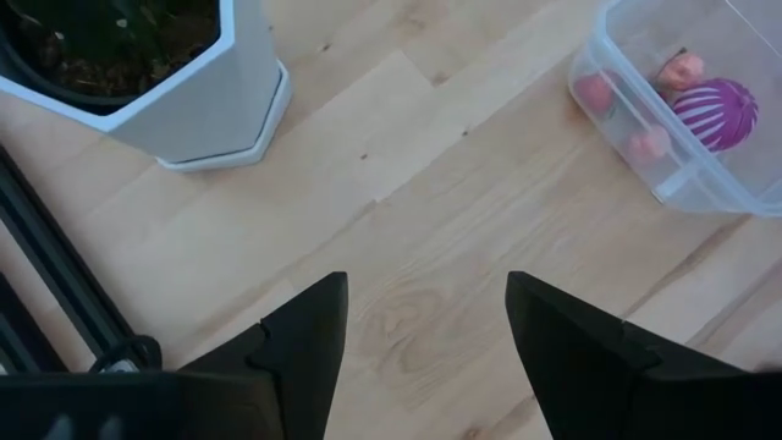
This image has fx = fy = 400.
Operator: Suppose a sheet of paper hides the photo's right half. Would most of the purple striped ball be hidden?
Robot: Yes
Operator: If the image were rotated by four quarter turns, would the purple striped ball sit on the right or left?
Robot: Right
